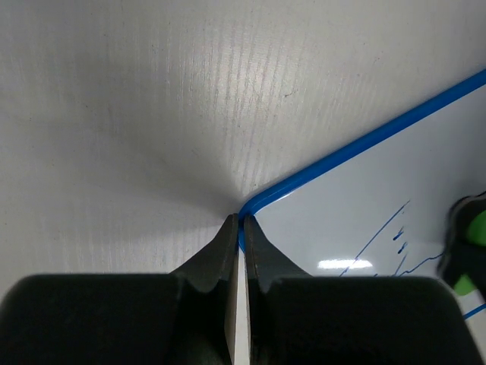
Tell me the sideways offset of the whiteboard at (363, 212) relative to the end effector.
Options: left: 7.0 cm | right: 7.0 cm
right: 7.0 cm
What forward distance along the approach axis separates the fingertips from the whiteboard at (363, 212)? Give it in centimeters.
1.6 cm
